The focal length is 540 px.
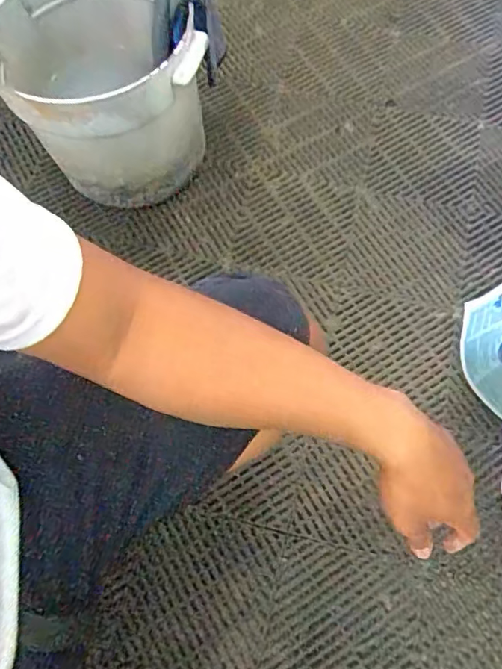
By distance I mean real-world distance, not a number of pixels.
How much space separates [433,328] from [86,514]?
1.980 ft

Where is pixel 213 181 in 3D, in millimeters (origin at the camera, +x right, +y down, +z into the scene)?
(-67, -274, 969)

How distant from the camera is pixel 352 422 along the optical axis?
1.328ft

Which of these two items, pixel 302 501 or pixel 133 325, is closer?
pixel 133 325

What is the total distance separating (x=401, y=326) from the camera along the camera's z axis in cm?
89.3

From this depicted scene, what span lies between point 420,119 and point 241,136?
0.341m

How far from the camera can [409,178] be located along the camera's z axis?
3.193 feet

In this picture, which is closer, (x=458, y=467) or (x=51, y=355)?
(x=51, y=355)

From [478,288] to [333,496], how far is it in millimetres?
419

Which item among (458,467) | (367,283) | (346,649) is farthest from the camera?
(367,283)

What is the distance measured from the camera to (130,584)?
0.790 metres

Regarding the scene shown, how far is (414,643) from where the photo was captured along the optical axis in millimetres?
750

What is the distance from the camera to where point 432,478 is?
0.424 meters

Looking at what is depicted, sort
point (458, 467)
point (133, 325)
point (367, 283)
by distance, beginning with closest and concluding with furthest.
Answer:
point (133, 325)
point (458, 467)
point (367, 283)

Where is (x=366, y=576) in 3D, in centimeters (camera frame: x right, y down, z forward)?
(16.4, 34.1, 77.8)

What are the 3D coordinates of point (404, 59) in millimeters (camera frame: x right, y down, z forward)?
(315, -567, 1077)

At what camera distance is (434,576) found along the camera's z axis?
2.554ft

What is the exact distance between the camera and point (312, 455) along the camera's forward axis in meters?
0.835

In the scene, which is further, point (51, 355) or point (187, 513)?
point (187, 513)

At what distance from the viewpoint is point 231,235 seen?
95.6 centimetres

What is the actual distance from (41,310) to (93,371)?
0.230ft

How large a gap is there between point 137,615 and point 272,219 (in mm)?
647

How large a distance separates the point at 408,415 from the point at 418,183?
2.221 feet
